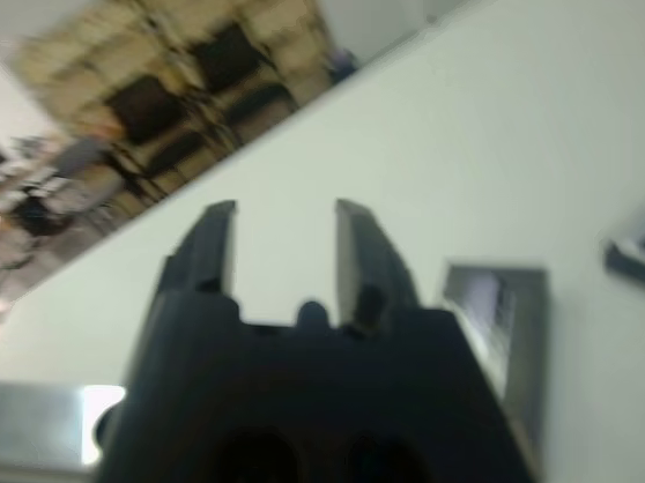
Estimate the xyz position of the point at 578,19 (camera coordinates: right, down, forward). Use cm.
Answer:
(36.4, -31.8, 51.0)

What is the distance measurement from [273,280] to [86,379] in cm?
26.0

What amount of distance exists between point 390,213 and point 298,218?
12.5 cm

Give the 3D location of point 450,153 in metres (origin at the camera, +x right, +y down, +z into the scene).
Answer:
(0.141, -0.099, 0.396)

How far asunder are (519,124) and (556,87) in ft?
0.244

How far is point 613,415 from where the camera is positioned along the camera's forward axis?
0.168 metres

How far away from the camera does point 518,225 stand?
27.7cm

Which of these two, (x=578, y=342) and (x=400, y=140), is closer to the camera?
(x=578, y=342)

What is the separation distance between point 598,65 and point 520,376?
39.9 cm

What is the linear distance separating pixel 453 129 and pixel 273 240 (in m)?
0.258

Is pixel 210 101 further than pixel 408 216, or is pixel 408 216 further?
pixel 210 101

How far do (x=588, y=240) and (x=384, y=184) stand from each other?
20.6 centimetres

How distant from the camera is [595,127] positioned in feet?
1.059

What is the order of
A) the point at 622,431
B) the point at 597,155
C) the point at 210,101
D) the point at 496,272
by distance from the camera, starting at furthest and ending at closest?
the point at 210,101, the point at 597,155, the point at 496,272, the point at 622,431

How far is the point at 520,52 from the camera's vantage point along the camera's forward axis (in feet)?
1.669

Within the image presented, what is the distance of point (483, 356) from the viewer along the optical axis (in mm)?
187

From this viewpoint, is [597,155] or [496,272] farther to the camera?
[597,155]

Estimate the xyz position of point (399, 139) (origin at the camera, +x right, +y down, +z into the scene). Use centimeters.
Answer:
(10.4, -13.9, 47.6)

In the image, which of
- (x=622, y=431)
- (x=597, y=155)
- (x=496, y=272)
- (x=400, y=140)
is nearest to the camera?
(x=622, y=431)

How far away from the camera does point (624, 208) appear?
24.9 cm

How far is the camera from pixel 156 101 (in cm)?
215.1

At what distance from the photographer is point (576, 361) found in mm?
193

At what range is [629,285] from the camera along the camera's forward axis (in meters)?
0.209
